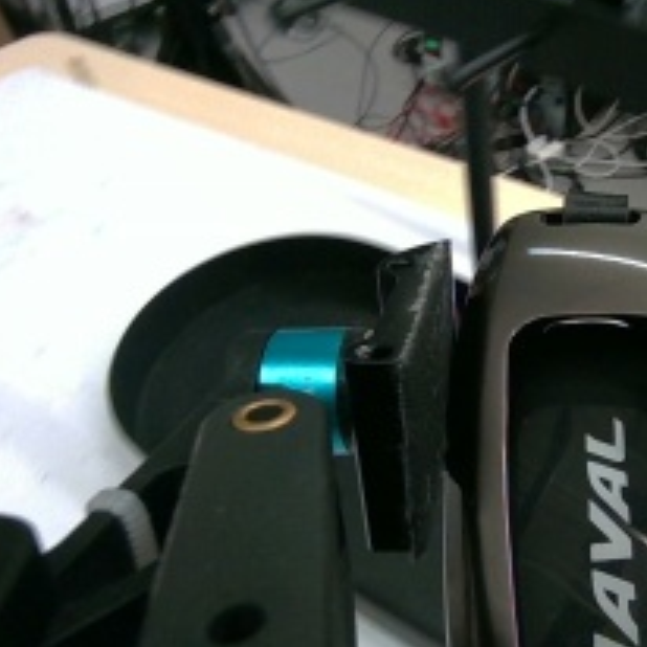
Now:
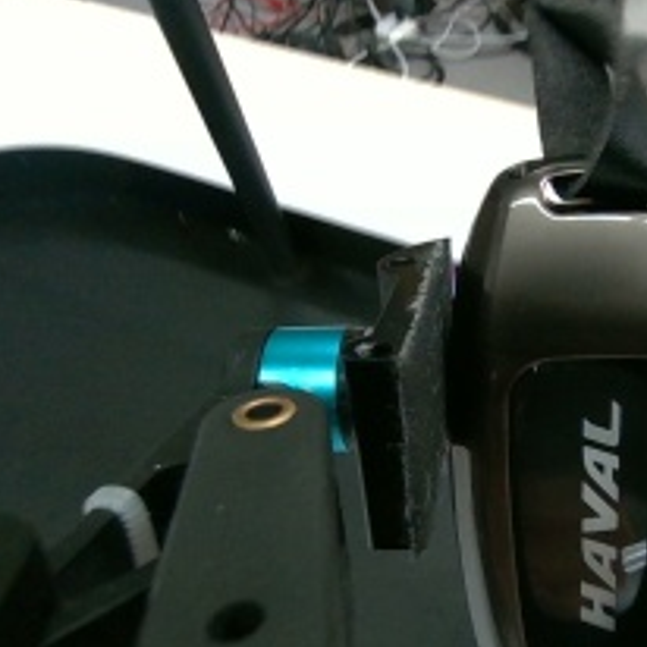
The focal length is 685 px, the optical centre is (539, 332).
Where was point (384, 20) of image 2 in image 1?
[535, 140]
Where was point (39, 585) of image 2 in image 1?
on the gripper
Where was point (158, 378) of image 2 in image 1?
hidden
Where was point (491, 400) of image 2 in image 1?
moved
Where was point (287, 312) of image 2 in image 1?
hidden
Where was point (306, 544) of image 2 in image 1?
on the gripper
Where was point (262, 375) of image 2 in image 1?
on the gripper
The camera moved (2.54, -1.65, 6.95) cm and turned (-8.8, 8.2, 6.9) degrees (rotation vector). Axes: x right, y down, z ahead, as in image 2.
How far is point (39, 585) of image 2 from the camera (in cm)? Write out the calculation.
Match in image 1: it moves with the camera, so can't triangulate
Depth ≈ 5.7 cm
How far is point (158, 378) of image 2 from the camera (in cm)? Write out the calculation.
Match in image 1: hidden, so can't triangulate
Depth ≈ 25.1 cm
